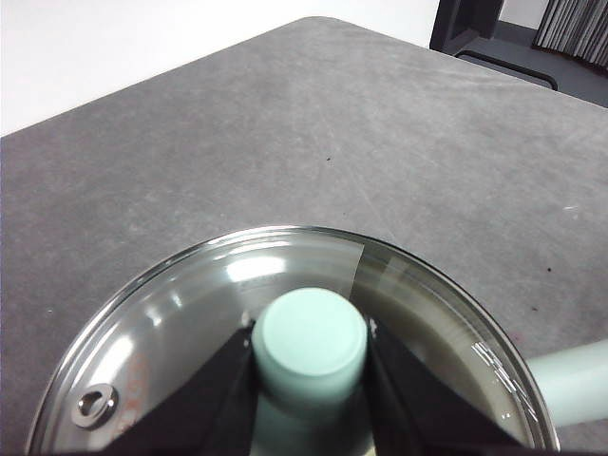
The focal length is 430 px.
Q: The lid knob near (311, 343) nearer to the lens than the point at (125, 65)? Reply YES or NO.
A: YES
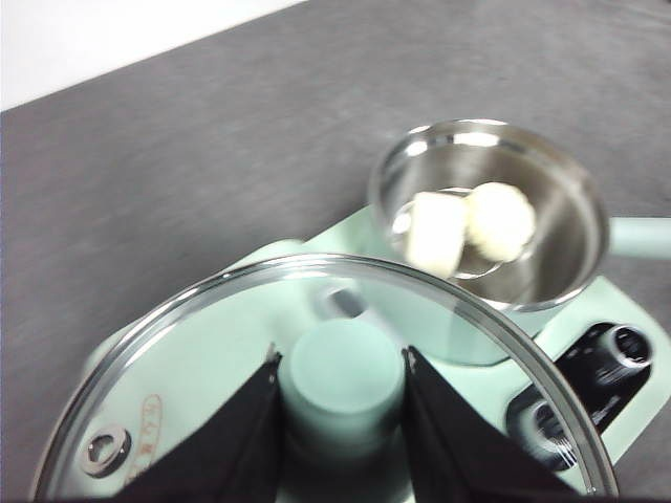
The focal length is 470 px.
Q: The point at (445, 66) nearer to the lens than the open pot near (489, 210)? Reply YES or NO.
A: NO
